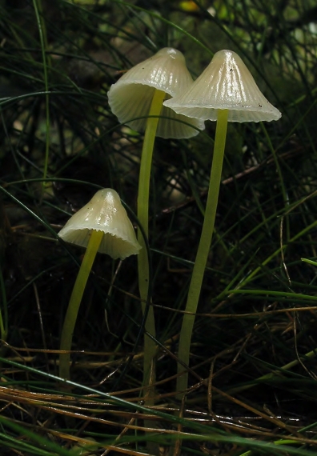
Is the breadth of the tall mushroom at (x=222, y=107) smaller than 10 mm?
No.
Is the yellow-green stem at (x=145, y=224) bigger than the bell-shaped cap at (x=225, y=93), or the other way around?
The yellow-green stem.
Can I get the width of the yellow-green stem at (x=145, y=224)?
2 mm.
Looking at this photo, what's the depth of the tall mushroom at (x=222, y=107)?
139 mm.
